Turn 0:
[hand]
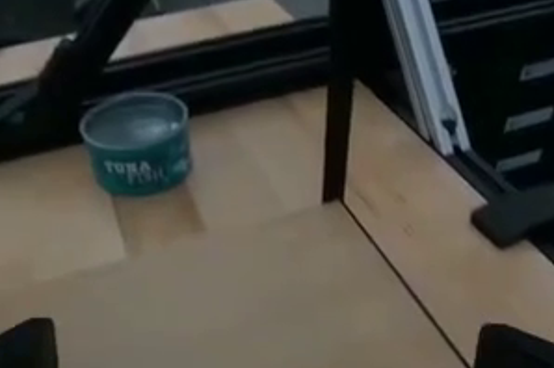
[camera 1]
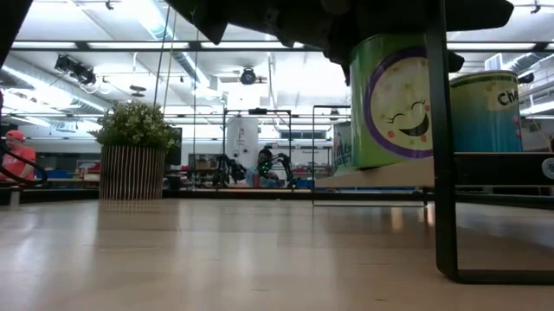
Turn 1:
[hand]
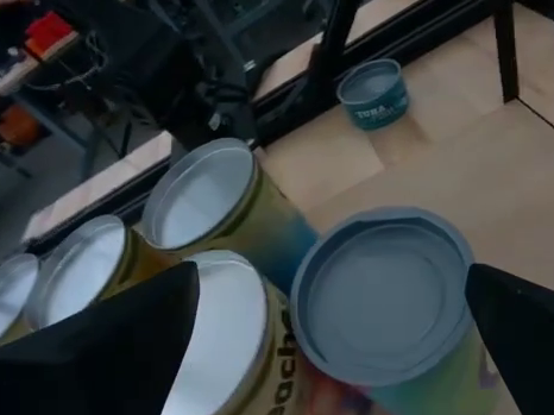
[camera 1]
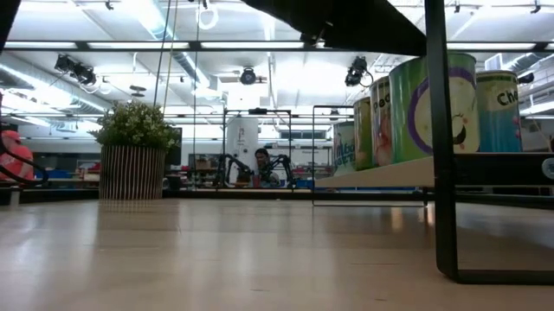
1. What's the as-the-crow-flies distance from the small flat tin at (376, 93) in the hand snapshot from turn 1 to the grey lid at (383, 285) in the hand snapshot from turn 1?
27.5cm
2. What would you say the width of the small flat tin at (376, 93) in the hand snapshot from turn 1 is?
5.8cm
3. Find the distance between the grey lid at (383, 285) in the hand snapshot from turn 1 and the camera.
13.0cm
